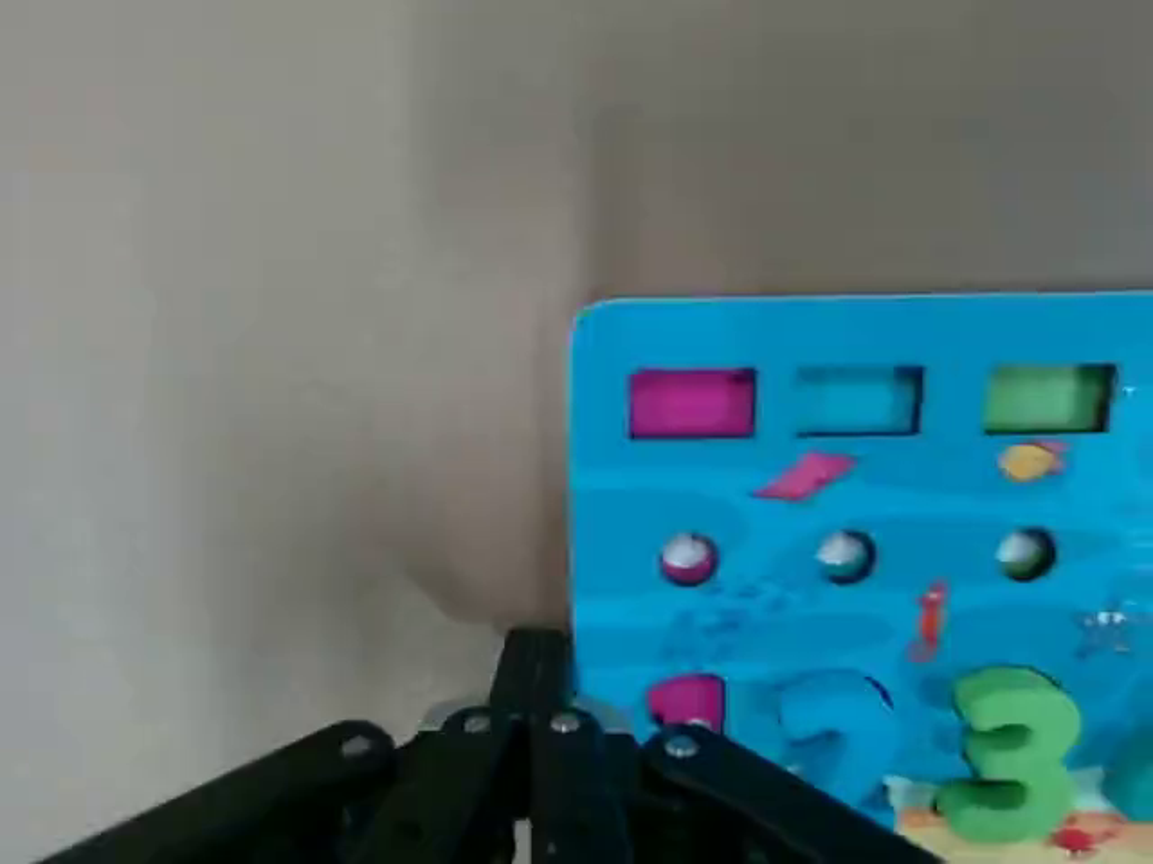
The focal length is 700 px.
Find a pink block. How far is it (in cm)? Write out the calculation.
Pixel: (698, 404)
Endpoints: (631, 403), (753, 403)
Size in pixels = 753 - 631 = 122 px
True size ≈ 2.4 cm
Depth = focal length · true size / size in pixels = 700 · 2.4 / 122 = 13.8 cm
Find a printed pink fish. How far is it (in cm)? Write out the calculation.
Pixel: (815, 468)
Endpoints: (771, 498), (840, 455)
Size in pixels = √((840 - 771)² + (498 - 455)²) = 81 px
True size ≈ 1.6 cm
Depth = focal length · true size / size in pixels = 700 · 1.6 / 81 = 13.8 cm
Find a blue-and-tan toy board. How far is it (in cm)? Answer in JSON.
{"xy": [862, 517], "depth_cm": 13.8}
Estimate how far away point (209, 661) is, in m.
0.156
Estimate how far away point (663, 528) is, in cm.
13.8
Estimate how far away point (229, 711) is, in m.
0.158
